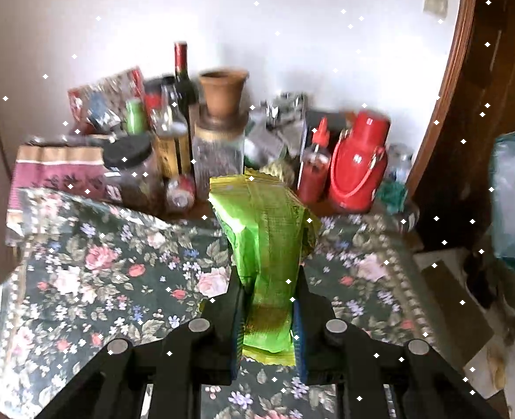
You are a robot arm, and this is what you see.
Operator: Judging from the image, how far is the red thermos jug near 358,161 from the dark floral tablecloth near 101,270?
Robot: 481 millimeters.
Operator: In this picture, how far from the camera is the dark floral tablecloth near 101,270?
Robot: 389 millimeters.
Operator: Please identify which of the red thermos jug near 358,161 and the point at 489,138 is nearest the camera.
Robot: The red thermos jug near 358,161.
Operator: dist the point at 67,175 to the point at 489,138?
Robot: 1887 millimeters.
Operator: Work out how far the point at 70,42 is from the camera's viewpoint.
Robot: 502 millimeters.
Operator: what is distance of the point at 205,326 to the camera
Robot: 76 millimeters.
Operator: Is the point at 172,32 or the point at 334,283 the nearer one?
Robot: The point at 334,283.
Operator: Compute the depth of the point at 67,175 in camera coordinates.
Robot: 463 millimeters.
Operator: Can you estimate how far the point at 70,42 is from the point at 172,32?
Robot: 313 millimeters.
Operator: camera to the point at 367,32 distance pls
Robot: 574 millimeters.
